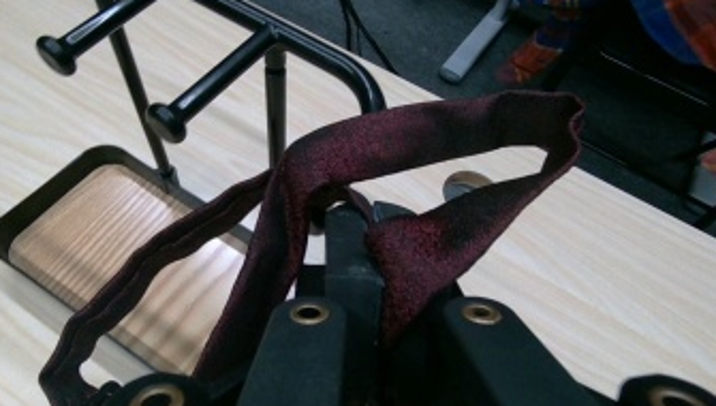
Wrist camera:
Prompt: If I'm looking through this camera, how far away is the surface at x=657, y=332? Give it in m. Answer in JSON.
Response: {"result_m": 0.33}

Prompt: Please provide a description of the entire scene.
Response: A black gripper with brass-coloured eyelets is positioned over a pale wood-grain table, with a looped strip of dark red fabric at its jaws. To the left stands a black metal rack with protruding pegs and a wooden tray at its base. Dark flooring and part of a brightly patterned fabric are visible in the background.

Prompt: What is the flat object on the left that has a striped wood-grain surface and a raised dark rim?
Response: It is a wooden tray that appears to form the base of a black metal stand.

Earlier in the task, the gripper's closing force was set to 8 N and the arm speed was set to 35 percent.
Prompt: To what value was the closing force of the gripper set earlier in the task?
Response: 8 N

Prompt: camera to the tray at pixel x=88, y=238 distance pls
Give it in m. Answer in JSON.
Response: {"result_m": 0.29}

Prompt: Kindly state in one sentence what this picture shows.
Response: The picture shows a black gripper with a dark red fabric strip at its jaws, above a light wooden table beside a black metal rack.

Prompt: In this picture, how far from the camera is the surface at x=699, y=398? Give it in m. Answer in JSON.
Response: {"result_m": 0.06}

